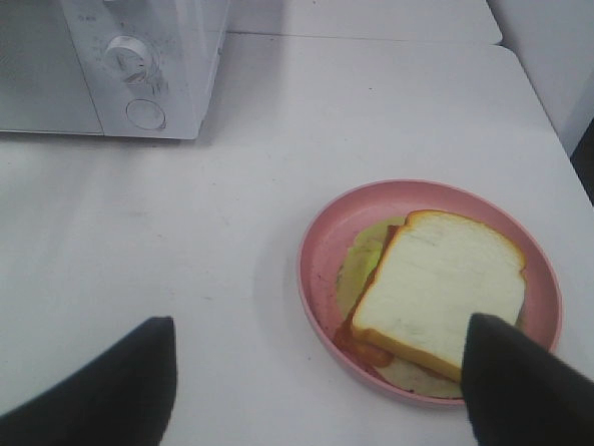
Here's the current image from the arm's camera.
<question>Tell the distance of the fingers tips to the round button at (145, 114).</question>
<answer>424mm</answer>
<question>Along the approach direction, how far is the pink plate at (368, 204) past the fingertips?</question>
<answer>333mm</answer>
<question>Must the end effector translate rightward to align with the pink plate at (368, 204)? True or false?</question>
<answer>true</answer>
